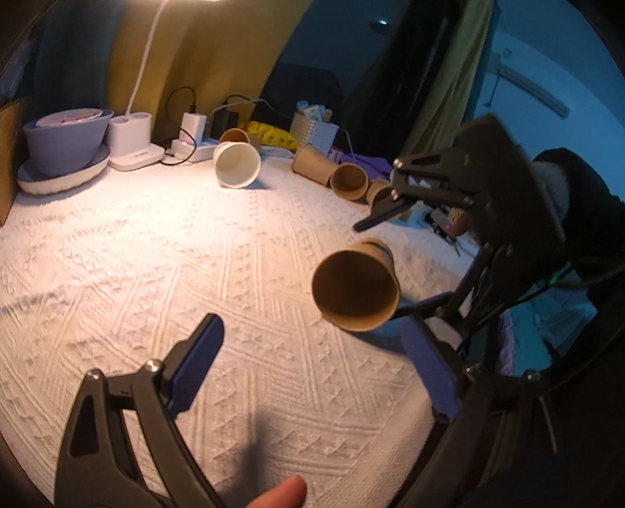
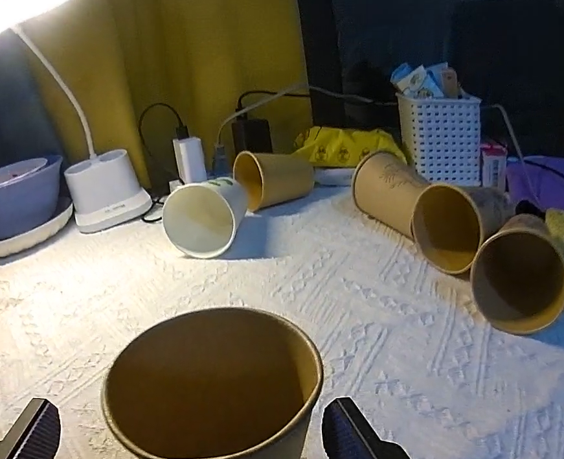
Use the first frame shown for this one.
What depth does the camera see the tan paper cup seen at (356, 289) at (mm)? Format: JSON {"result_mm": 239}
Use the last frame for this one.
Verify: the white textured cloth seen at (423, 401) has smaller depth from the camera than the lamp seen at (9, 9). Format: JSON {"result": true}
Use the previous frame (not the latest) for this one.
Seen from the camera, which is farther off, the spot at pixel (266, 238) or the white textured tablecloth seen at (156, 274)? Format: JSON {"result": "spot at pixel (266, 238)"}
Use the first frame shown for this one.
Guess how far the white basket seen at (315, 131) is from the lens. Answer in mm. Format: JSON {"result_mm": 551}
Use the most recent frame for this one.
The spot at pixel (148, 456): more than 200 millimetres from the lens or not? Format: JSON {"result": false}
